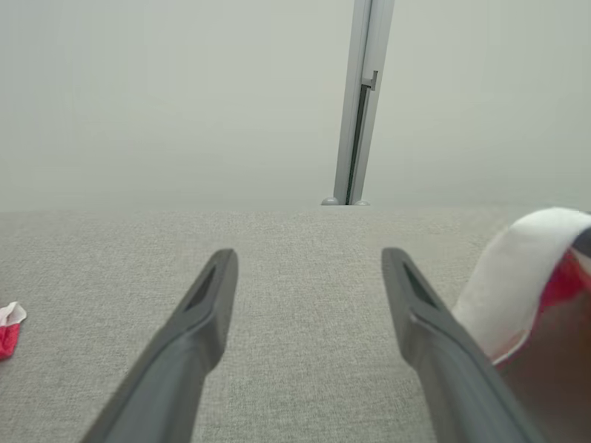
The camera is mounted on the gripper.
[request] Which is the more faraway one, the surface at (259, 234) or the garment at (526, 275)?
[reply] the surface at (259, 234)
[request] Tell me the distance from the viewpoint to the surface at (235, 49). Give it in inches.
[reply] about 25.5 in
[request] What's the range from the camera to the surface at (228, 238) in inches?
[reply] about 14.5 in
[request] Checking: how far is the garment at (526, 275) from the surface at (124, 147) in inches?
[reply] about 28.7 in
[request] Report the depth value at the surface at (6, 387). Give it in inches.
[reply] about 8.2 in
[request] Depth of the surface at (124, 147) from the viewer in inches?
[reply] about 27.9 in
